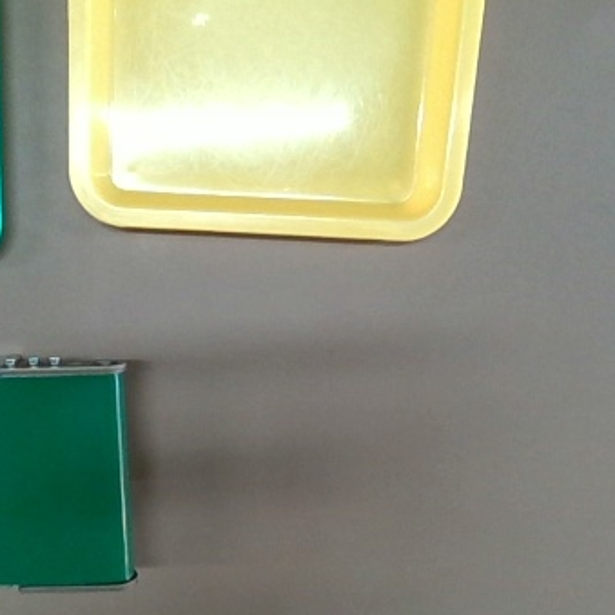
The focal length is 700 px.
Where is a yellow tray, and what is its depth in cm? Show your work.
Pixel: (258, 93)
Edge pixels: (71, 98), (470, 98)
Size in pixels = 470 - 71 = 399 px
Physical size ≈ 26.3 cm
Distance from the camera = focal length × physical size / size in pixels = 700 × 26.3 / 399 = 46.1 cm
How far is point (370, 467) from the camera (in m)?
0.55
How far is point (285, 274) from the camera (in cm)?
51.2
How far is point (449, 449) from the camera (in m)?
0.54
